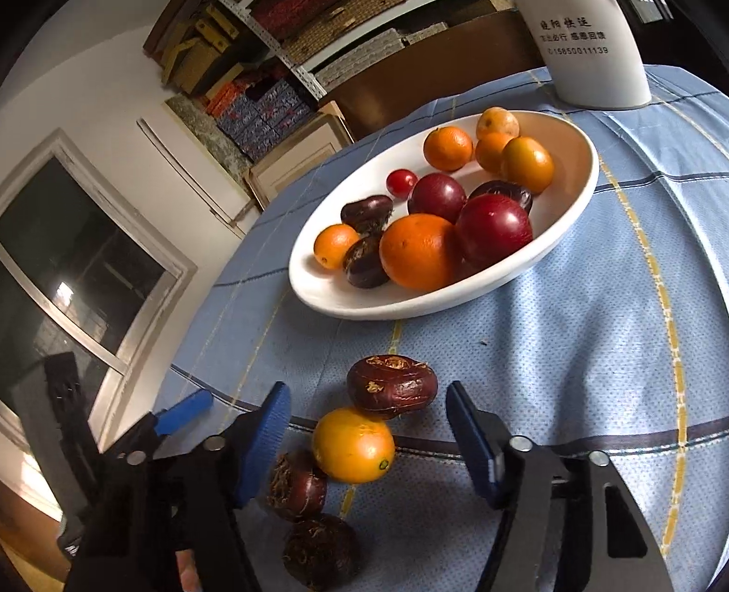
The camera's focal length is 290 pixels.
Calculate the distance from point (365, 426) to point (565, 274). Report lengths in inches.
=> About 5.0 inches.
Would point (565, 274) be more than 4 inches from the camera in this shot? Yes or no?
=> Yes
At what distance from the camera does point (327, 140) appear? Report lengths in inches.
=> It's 42.8 inches away.
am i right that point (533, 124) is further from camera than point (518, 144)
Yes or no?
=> Yes
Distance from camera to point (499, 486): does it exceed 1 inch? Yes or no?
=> Yes
